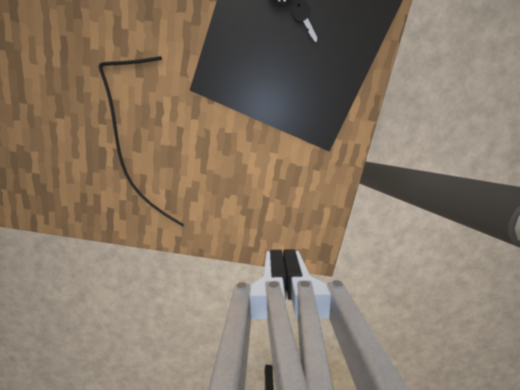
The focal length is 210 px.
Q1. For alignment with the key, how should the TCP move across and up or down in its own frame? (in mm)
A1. 36 to the right and 219 up

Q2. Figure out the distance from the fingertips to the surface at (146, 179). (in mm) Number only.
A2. 261

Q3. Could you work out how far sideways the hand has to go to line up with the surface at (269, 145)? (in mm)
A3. 4 to the left

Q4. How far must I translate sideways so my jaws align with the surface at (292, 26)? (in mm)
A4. 23 to the right

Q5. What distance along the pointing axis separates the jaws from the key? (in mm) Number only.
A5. 187

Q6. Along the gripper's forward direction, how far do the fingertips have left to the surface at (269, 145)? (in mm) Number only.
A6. 187

